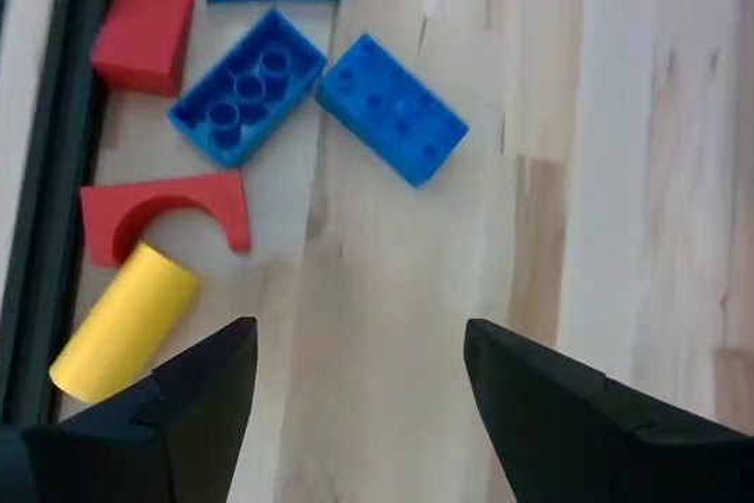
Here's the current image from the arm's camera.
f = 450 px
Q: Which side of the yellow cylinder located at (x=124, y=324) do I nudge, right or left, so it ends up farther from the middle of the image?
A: right
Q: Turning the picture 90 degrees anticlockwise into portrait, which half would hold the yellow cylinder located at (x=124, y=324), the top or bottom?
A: bottom
